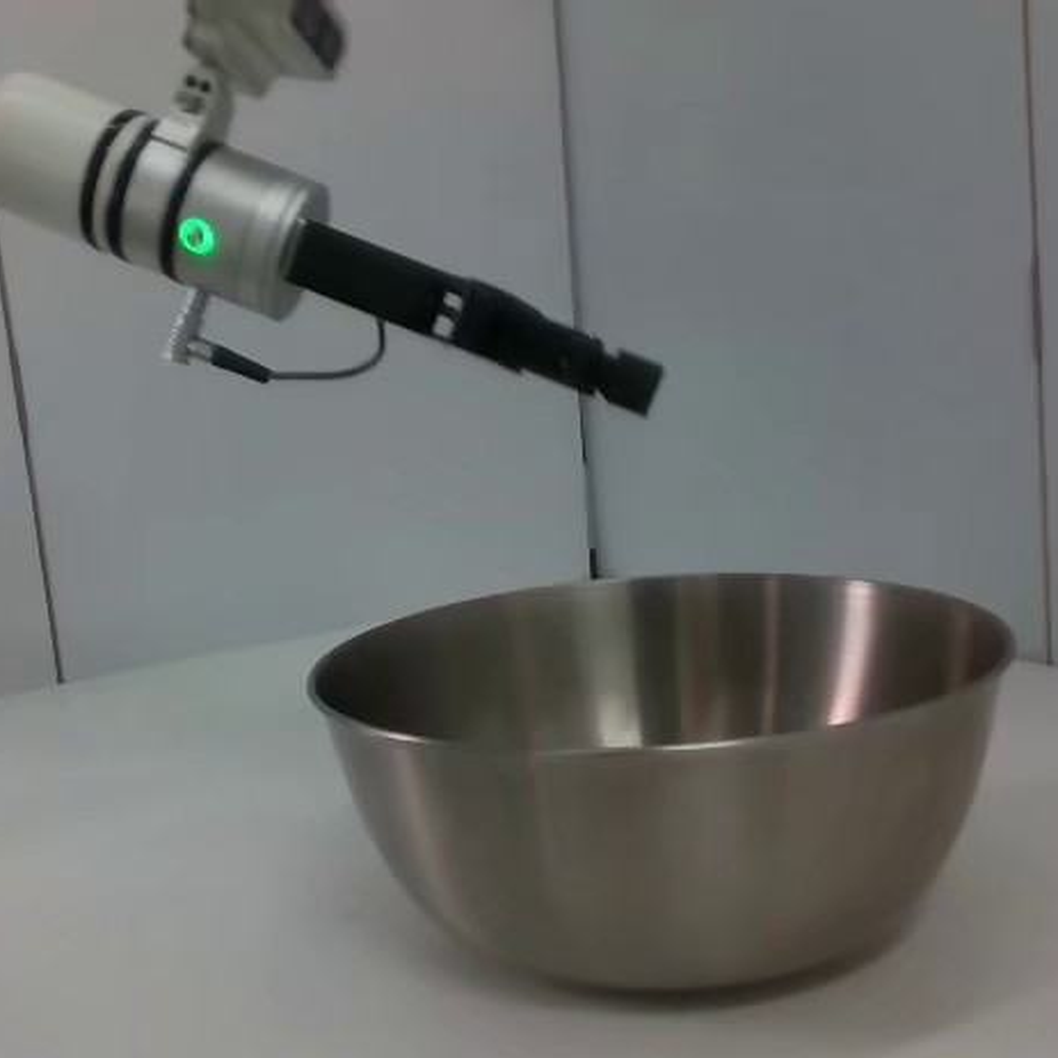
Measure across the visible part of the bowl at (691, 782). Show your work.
Physical size ≈ 17.9 cm
Opposite edges: (357, 803), (980, 764)
Size in pixels = √((980 - 357)² + (803 - 764)²) = 624 px
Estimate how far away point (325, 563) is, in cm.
93.2
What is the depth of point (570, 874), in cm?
38.1
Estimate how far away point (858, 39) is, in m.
0.72
